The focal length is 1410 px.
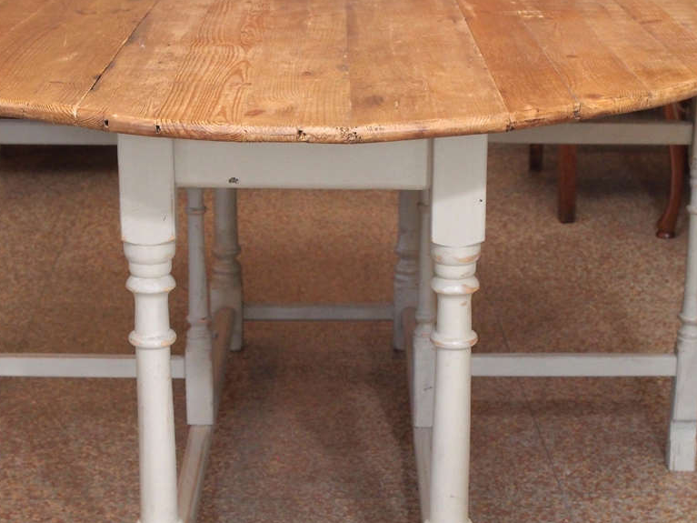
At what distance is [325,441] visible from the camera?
2.37 metres

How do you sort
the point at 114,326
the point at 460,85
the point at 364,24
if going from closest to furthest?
1. the point at 460,85
2. the point at 364,24
3. the point at 114,326

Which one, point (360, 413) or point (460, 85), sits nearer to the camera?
point (460, 85)

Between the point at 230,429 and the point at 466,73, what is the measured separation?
108 centimetres

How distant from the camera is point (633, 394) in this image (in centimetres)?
255

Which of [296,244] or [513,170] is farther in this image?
[513,170]

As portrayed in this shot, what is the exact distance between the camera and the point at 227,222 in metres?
2.62

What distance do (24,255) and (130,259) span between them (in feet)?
5.89

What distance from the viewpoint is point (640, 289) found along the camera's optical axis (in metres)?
3.04

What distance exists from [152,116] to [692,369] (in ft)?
3.85

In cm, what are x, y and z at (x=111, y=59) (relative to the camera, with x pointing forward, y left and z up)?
(156, 26, 22)

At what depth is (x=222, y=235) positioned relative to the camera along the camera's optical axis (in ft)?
8.63

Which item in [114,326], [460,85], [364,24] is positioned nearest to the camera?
[460,85]

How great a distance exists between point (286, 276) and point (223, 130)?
184 cm

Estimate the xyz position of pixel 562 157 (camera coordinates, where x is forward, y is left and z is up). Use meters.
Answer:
(3.46, -0.52, 0.25)

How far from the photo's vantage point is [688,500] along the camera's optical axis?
2165mm

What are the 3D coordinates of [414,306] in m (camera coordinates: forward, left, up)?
(2.63, -0.12, -0.09)

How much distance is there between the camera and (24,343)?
2.73m

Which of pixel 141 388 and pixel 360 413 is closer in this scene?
pixel 141 388

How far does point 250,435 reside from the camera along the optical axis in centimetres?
239

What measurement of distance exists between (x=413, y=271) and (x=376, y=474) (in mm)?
516

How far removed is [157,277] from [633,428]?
1145 millimetres

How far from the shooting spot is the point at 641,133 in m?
2.11
